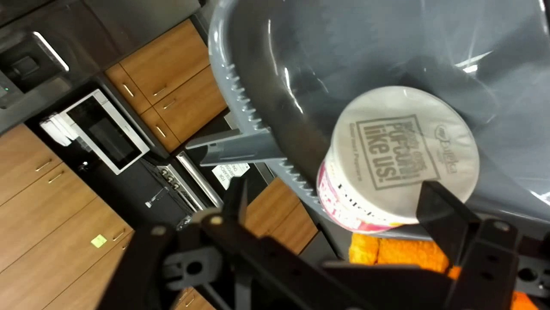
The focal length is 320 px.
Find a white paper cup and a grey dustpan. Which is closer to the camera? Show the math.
White paper cup: at (408, 142), depth ≈ 18.0 cm
Grey dustpan: at (365, 48), depth ≈ 21.8 cm
Comparison: 18.0 < 21.8
Closer: white paper cup
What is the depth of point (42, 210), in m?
1.889
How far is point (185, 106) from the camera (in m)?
2.003
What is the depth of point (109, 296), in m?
0.082
